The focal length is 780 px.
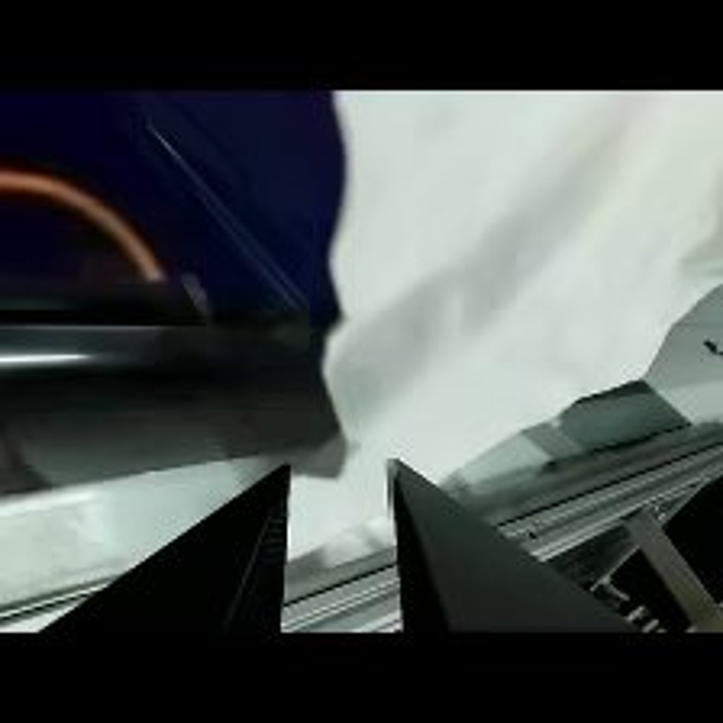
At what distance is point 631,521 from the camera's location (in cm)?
51.7

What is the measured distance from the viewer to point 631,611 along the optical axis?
69.3cm

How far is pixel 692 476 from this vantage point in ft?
1.941

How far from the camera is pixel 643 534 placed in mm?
509

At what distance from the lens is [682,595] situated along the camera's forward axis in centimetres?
48.3
